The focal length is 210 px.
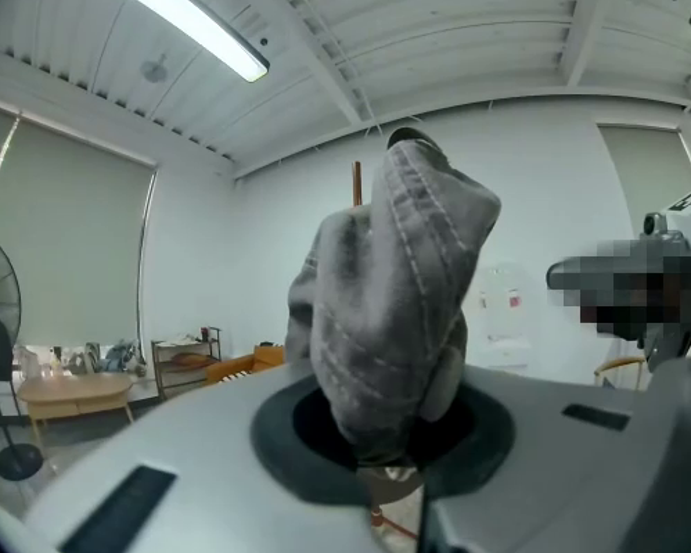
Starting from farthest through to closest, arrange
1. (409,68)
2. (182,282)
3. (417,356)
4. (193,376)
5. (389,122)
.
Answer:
(182,282), (193,376), (389,122), (409,68), (417,356)

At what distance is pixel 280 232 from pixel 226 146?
1363 mm

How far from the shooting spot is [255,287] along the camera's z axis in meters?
2.389

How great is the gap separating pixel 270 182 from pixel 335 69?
1.572m

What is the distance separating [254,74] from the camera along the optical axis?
2.989 ft

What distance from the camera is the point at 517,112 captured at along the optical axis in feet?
3.565

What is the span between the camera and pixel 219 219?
2.483 meters

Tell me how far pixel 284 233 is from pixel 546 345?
8.311 feet

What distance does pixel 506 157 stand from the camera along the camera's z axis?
3.864ft

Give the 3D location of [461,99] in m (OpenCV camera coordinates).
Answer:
(0.940, -1.465, 1.187)

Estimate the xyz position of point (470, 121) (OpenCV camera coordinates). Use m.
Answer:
(1.062, -1.336, 1.303)

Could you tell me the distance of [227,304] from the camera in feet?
8.360

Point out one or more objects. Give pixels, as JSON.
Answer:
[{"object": "grey cap", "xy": [392, 298]}]

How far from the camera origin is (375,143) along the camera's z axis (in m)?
1.761

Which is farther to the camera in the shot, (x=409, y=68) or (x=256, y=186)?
(x=256, y=186)

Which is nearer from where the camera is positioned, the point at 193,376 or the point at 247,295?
the point at 193,376

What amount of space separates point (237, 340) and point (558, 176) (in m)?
3.652

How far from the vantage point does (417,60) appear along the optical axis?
1028 mm
